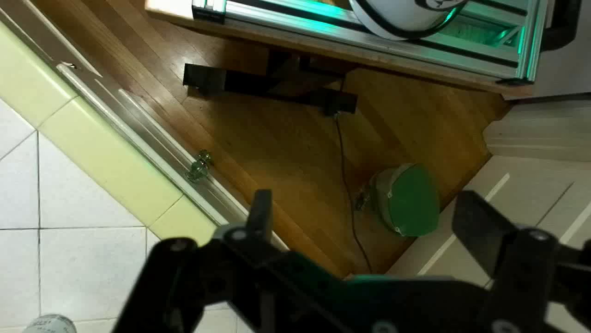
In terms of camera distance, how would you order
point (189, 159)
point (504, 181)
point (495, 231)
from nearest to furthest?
point (495, 231)
point (189, 159)
point (504, 181)

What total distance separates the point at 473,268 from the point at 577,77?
30.69 inches

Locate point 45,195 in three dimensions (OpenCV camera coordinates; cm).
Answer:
(-27.7, 3.1, 37.2)

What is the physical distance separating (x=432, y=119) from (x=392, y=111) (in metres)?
0.203

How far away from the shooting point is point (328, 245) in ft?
4.760

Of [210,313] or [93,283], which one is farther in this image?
[210,313]

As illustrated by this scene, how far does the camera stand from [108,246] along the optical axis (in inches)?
15.44

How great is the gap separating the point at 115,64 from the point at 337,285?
1305 millimetres

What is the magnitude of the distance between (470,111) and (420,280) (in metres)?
1.676

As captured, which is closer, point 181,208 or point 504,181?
point 181,208

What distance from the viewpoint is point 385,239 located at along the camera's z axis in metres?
1.514

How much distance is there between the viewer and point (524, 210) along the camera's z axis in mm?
1248

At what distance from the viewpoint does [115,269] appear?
39.6cm

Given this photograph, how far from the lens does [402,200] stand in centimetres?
127.9

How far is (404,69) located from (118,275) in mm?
456

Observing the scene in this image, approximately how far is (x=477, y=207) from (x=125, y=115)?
42.1 centimetres

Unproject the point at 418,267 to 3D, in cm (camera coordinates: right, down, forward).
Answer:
(49.1, 40.7, 138.7)

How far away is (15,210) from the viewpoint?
366 millimetres

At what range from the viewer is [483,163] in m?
1.603

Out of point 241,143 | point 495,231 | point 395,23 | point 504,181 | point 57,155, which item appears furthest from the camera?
point 504,181

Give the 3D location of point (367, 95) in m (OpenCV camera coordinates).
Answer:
(0.290, -0.301, 1.413)

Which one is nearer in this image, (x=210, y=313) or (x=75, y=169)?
(x=75, y=169)

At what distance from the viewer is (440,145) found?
154.1cm
